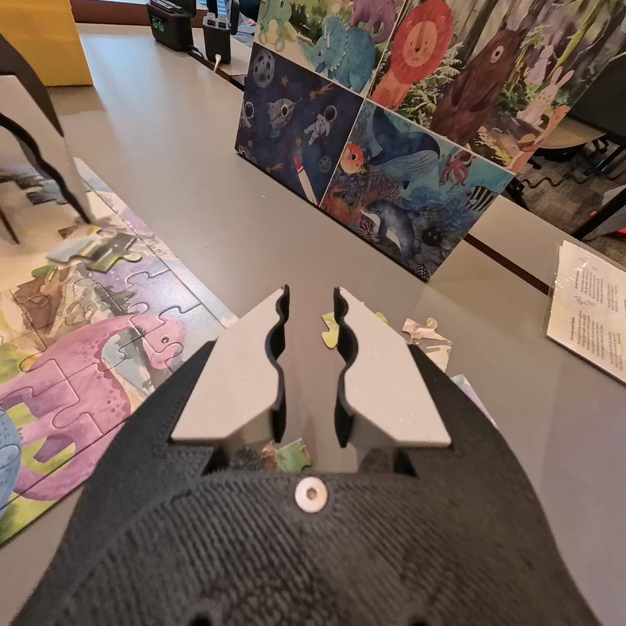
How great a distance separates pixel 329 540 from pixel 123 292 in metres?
0.228

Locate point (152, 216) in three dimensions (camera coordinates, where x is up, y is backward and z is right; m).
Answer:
(0.095, -0.258, -0.157)

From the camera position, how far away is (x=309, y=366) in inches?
7.91

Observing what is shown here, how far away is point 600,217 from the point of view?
134.1cm

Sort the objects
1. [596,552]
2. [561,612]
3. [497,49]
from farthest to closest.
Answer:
1. [497,49]
2. [596,552]
3. [561,612]

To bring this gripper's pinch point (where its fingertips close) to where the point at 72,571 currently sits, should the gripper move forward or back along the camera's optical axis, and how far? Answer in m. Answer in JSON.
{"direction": "back", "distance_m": 0.109}

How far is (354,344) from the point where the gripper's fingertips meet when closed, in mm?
64

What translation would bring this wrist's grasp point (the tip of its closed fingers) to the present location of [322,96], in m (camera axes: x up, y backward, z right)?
(0.206, -0.115, 0.010)

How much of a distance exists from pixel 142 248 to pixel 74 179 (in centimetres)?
7.2

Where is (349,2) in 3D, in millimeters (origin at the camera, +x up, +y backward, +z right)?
(270, -229, 32)

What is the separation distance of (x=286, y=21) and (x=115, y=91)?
0.295 metres

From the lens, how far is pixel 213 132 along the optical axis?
372 millimetres

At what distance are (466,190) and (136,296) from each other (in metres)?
0.289

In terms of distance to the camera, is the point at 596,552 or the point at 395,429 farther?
the point at 596,552

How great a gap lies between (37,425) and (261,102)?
359mm

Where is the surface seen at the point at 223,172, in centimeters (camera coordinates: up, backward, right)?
(17.2, -32.2, -11.0)

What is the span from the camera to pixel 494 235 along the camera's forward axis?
35.5cm

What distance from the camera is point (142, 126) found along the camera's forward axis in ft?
1.139

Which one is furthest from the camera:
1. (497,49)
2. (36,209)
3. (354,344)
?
(36,209)

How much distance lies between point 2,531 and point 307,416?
0.157 m

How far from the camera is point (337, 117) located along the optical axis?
0.878 ft

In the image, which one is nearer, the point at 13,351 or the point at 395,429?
the point at 395,429

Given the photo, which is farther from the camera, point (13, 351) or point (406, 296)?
point (406, 296)

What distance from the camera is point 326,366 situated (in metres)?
0.203

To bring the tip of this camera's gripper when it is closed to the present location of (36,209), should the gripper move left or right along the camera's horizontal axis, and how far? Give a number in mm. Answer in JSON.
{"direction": "left", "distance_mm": 248}

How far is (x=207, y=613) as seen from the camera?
0.122 feet

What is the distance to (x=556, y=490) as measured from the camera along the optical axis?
0.182 meters
